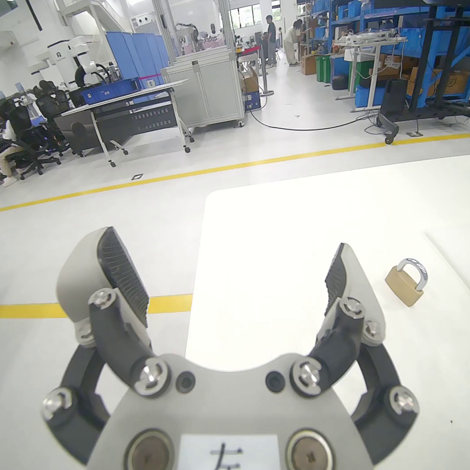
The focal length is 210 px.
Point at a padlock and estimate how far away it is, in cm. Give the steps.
Location: (406, 284)
Endpoints: (395, 266), (422, 293)
Span in pixels = √((422 − 395)² + (293 − 266)²) = 38 px
Actual span ≈ 4.3 cm
Depth = focal length × actual span ÷ span in pixels = 210 × 4.3 ÷ 38 = 23.8 cm
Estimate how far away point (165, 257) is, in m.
1.365
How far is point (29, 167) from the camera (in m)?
3.025
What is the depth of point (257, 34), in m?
5.175
